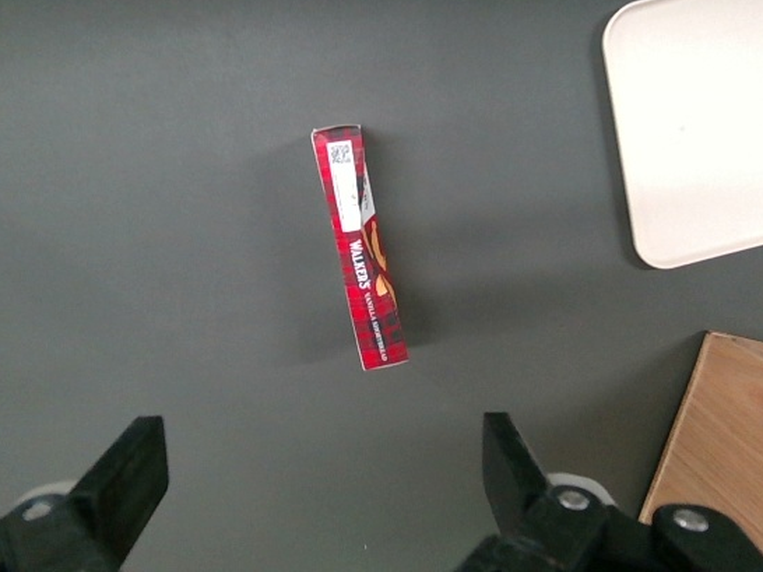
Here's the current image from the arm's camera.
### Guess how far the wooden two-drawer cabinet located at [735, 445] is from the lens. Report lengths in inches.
20.2 inches

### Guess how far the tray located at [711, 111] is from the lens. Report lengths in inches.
20.9 inches

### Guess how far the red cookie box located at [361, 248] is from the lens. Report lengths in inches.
17.8 inches

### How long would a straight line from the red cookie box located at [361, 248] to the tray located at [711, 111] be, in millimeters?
380 millimeters

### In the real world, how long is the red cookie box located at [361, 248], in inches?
8.4 inches

